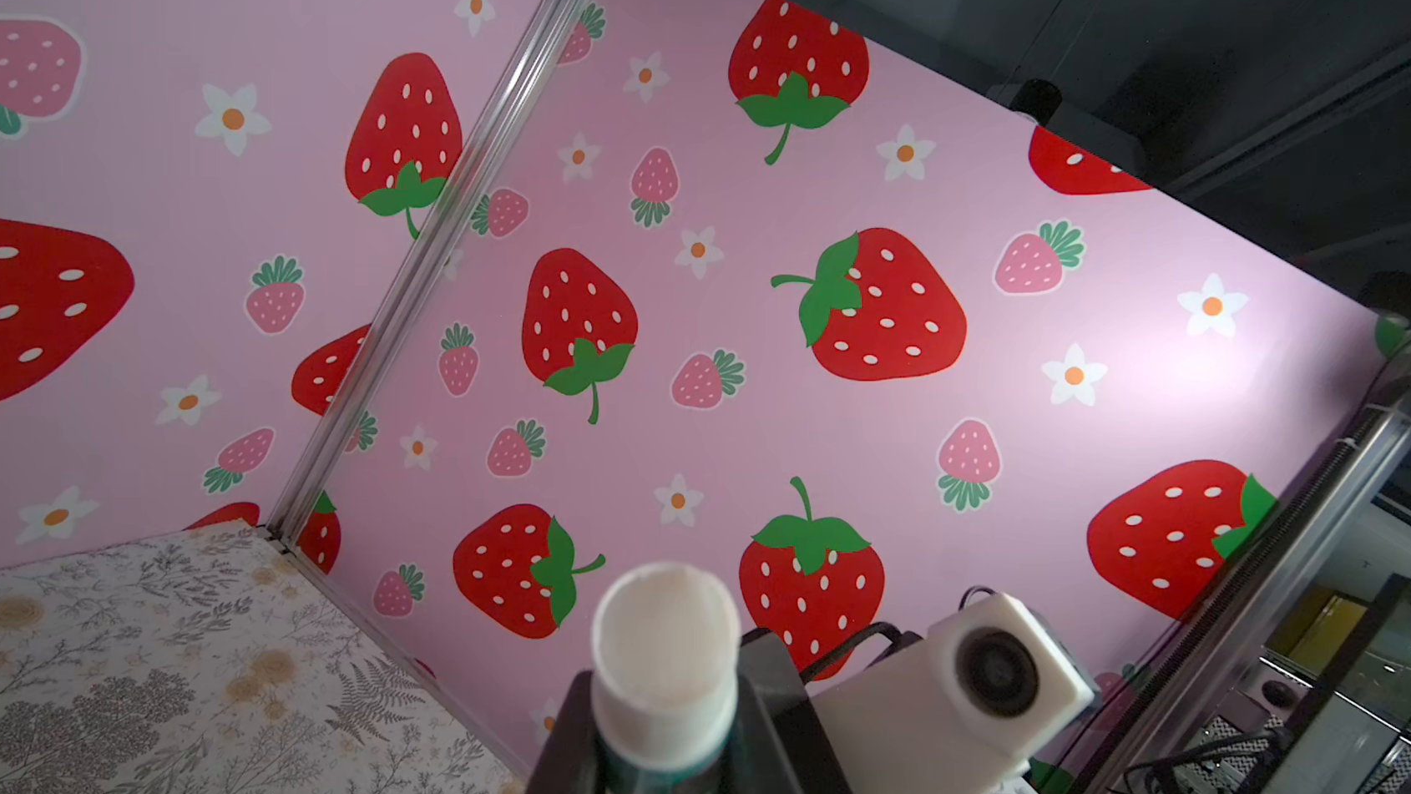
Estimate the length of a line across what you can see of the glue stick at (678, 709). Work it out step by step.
Actual size ≈ 1.7 cm
Opposite edges: (592, 709), (735, 709)
Size in pixels = 735 − 592 = 143 px
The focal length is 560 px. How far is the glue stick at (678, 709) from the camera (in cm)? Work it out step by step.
Depth = focal length × actual size / size in pixels = 560 × 1.7 / 143 = 6.7 cm
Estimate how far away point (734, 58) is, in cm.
70.6
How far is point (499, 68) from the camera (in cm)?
76.3
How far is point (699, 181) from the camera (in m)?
0.71
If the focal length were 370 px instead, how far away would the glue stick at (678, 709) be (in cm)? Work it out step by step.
Depth = focal length × actual size / size in pixels = 370 × 1.7 / 143 = 4.4 cm
